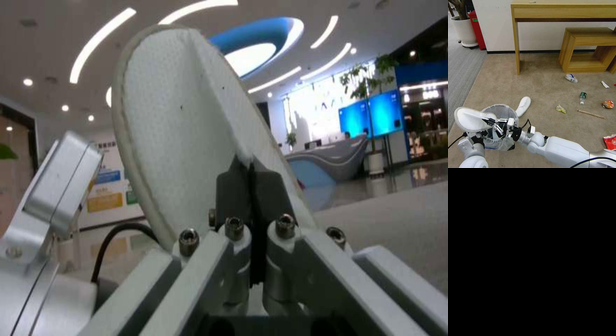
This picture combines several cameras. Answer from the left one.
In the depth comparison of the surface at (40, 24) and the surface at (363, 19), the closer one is the surface at (40, 24).
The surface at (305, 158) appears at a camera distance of 16 feet.
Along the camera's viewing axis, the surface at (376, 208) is 8 feet out.
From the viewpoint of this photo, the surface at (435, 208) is 7 feet away.
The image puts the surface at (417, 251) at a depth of 4 feet.
